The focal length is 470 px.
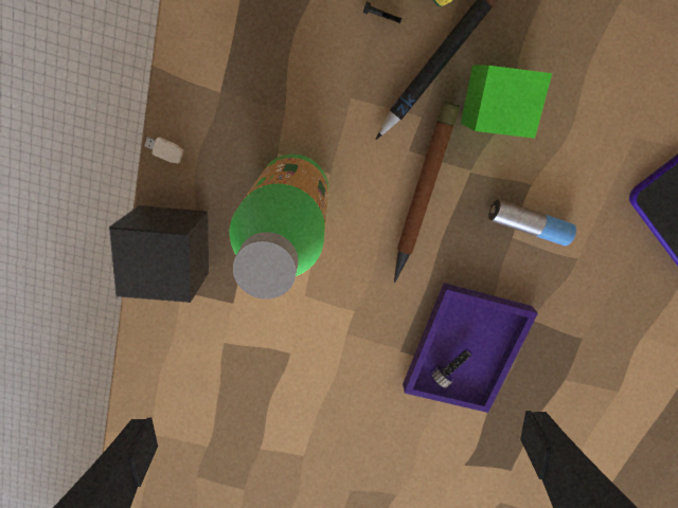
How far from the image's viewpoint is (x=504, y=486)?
19.22 inches

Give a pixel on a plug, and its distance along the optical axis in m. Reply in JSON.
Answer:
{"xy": [164, 149], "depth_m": 0.352}

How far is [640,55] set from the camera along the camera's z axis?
0.334 meters

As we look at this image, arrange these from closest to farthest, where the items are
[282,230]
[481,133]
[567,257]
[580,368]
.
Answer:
[282,230] < [481,133] < [567,257] < [580,368]

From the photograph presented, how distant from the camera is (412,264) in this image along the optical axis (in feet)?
1.294

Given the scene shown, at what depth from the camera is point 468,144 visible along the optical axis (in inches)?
14.06

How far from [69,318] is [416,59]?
1110 mm

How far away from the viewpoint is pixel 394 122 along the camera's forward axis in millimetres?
342

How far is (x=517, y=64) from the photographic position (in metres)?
0.336

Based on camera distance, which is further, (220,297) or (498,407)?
(498,407)

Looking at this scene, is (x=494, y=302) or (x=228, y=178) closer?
(x=228, y=178)

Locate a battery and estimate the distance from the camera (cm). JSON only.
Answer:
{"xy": [532, 222], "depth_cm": 36.1}

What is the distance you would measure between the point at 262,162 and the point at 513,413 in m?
0.329

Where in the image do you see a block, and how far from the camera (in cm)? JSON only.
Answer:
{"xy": [160, 253], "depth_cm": 33.3}

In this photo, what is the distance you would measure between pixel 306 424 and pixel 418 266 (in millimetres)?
194

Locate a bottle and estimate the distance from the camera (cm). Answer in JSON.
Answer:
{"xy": [280, 227], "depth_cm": 24.0}

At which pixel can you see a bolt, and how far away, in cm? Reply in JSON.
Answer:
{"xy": [380, 13], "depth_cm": 31.9}

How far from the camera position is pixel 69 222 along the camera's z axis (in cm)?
105.1

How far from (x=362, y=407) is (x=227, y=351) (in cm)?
13.8

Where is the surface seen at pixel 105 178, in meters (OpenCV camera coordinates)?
(-0.499, -0.162, 1.013)

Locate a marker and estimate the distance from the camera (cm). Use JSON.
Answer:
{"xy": [426, 183], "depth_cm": 35.6}

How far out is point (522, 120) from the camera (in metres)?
0.311

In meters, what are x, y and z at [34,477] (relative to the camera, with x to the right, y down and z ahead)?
(-0.859, 0.632, 1.337)
